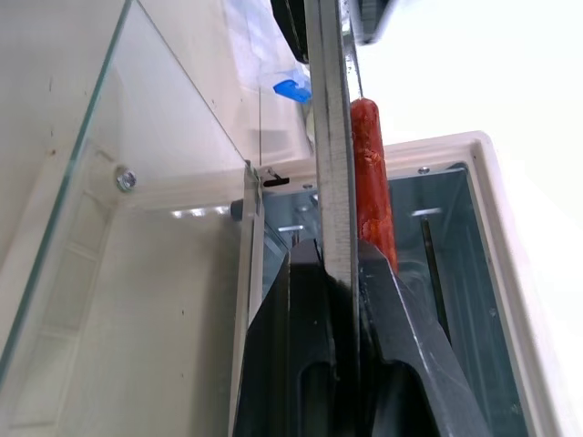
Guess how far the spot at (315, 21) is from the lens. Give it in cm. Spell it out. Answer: seven centimetres
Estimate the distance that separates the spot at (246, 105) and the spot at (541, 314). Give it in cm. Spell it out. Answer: thirty-seven centimetres
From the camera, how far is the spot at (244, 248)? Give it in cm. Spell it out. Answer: twenty-six centimetres
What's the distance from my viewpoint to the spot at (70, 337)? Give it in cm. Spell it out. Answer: sixteen centimetres
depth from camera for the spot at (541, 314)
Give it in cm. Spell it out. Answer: nineteen centimetres
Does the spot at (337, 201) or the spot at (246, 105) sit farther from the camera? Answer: the spot at (246, 105)
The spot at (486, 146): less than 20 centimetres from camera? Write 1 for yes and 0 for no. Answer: 0
